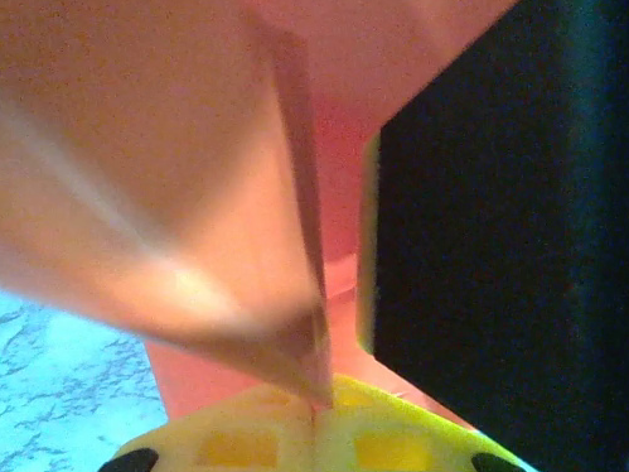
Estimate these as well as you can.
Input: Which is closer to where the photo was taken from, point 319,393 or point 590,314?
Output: point 590,314
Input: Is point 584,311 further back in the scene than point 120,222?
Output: no
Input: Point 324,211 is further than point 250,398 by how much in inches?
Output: 1.6
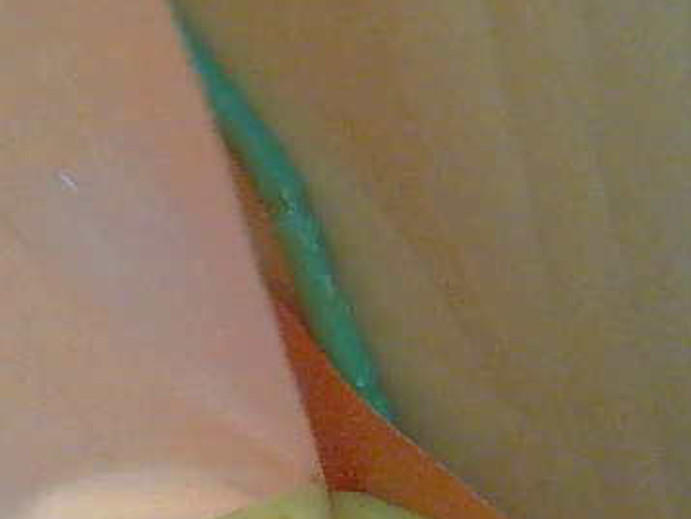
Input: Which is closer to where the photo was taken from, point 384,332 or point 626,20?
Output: point 626,20
